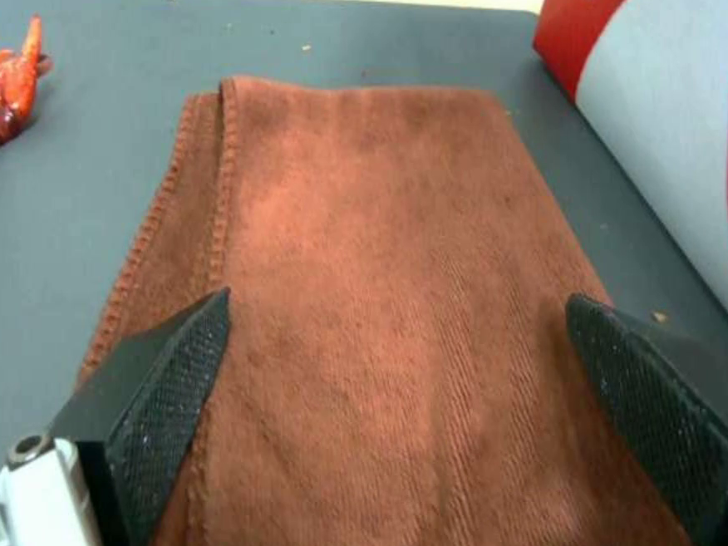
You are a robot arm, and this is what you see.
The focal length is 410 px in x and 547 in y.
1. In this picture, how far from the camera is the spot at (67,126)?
0.208 m.
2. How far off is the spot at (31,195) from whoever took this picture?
0.179 m.
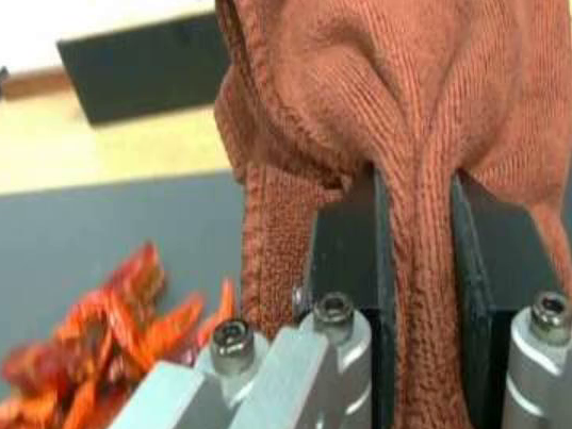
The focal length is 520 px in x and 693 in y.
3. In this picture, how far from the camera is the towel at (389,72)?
0.135 m.
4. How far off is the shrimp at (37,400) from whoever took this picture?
0.297 m.
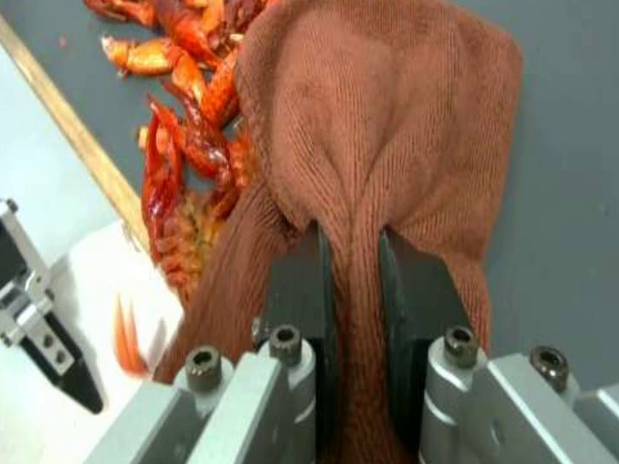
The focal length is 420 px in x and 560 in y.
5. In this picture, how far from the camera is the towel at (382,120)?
0.148 m.
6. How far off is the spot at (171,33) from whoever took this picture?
0.246 m.
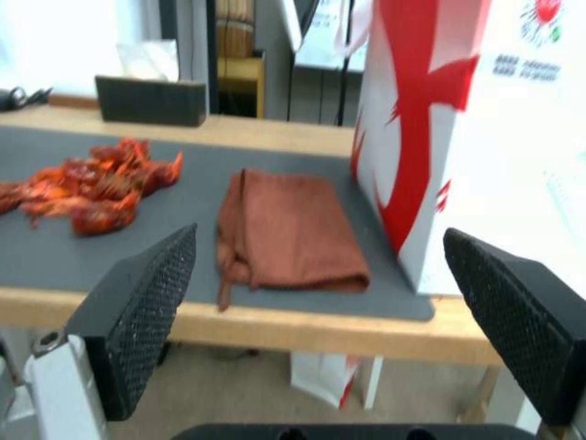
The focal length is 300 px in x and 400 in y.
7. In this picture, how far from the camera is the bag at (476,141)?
0.249 m.
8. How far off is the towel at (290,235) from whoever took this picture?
0.348 m.
